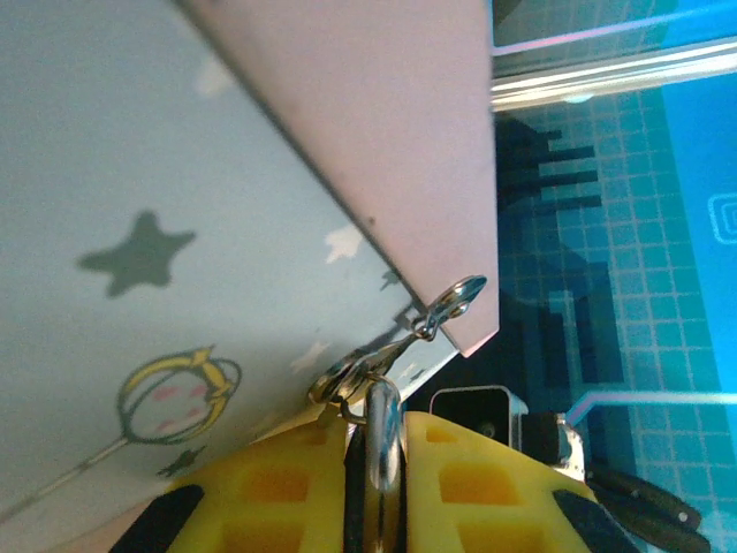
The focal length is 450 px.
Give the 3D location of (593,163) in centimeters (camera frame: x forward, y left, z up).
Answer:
(70.0, -35.4, 17.7)

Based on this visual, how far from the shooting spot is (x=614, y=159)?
692 mm

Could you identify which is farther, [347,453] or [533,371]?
[533,371]

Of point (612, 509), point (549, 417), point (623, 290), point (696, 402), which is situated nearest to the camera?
point (549, 417)

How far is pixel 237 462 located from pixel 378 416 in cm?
2.4

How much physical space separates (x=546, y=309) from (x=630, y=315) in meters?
0.111

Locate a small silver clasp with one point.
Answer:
[455, 302]

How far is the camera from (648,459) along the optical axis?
0.568m

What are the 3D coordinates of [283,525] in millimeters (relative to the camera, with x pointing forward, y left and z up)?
(56, 11, -32)

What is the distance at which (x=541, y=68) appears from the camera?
2.378ft

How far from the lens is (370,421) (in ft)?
0.215

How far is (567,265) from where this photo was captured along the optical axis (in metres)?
0.667

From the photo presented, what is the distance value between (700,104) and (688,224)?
20.0 cm

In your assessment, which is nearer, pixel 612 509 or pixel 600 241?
pixel 612 509

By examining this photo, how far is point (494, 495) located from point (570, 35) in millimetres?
769

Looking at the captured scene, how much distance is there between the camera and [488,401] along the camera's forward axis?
0.689 ft

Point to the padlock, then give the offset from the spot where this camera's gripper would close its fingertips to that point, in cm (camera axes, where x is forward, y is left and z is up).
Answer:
(375, 455), offset (-3.1, 0.0, 0.9)

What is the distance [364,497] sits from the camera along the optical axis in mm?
60

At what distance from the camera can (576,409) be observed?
23.96 inches
